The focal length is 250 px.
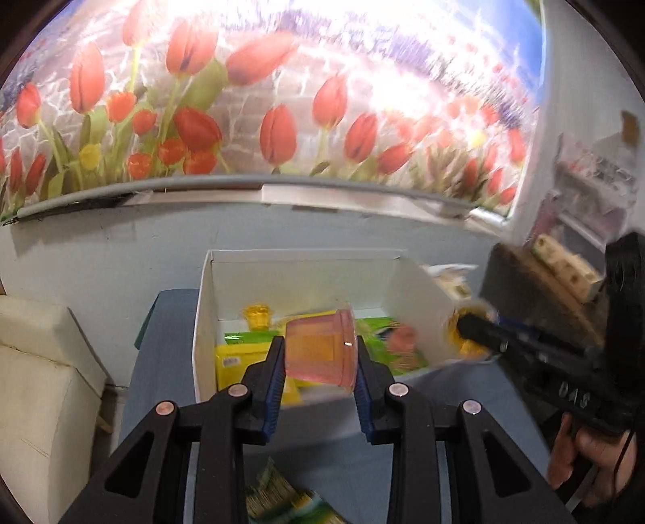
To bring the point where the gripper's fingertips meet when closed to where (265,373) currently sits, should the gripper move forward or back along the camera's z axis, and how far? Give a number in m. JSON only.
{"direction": "back", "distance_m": 0.040}

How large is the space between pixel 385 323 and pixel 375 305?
46 millimetres

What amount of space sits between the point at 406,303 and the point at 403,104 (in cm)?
36.1

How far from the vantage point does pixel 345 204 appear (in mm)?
484

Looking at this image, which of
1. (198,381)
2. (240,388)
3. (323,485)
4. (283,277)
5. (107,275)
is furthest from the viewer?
(107,275)

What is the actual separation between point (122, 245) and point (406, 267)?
1.772 feet

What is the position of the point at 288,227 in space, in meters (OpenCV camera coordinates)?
(-0.057, -0.098, 0.458)

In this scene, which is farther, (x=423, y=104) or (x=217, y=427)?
(x=423, y=104)

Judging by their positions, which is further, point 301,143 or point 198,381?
point 301,143

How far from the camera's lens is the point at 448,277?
1.278 ft

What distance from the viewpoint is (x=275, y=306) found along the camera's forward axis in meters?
0.359

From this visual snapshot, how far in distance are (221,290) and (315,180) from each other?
0.798ft

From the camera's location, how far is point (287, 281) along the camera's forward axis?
13.37 inches

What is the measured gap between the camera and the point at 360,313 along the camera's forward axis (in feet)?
1.355

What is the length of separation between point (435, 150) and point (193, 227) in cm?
51.2

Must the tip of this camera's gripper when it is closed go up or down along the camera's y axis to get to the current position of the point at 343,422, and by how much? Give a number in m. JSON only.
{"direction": "down", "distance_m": 0.092}

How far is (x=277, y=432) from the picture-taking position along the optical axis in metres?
0.173

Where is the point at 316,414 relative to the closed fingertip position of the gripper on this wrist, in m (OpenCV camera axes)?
(-0.001, 0.066, 0.034)

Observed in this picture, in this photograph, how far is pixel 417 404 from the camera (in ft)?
0.233

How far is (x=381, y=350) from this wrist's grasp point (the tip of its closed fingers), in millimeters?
231

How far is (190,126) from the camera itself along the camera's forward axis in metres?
0.289

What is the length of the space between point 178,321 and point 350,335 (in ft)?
1.058

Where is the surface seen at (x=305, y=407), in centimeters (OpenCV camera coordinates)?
(-0.9, 8.7, 15.2)

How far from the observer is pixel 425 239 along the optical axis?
1.783 ft

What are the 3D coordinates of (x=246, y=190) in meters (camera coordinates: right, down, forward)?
(-0.143, -0.177, 0.459)

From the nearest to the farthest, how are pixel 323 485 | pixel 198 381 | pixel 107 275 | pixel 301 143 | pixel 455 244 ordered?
1. pixel 198 381
2. pixel 323 485
3. pixel 301 143
4. pixel 107 275
5. pixel 455 244
